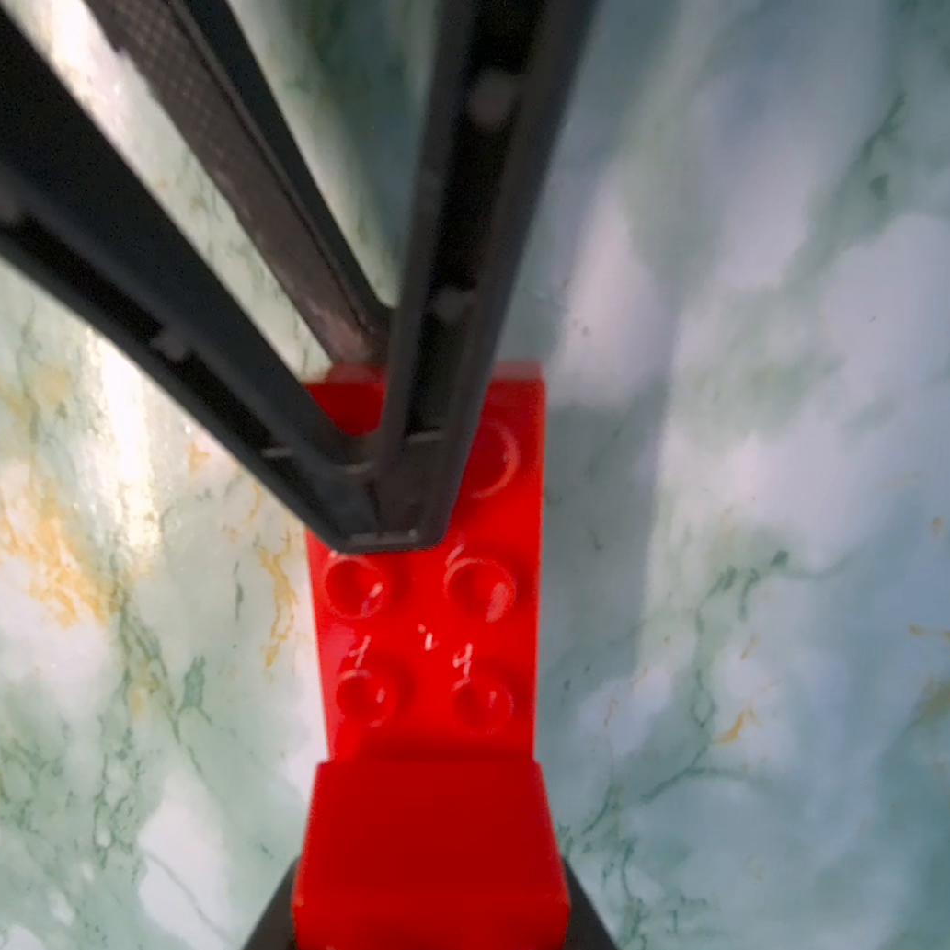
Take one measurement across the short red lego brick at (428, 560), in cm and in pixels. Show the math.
Physical size ≈ 2.9 cm
Edges: (309, 558), (538, 563)
Size in pixels = √((538 - 309)² + (563 - 558)²) = 229 px
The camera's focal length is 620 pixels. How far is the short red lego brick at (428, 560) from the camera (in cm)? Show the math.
Distance from the camera = focal length × physical size / size in pixels = 620 × 2.9 / 229 = 7.9 cm
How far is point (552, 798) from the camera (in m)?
0.142
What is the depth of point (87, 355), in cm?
11.3
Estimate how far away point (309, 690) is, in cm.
13.5
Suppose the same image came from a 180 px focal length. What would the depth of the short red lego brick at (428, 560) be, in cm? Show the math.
Distance from the camera = focal length × physical size / size in pixels = 180 × 2.9 / 229 = 2.3 cm
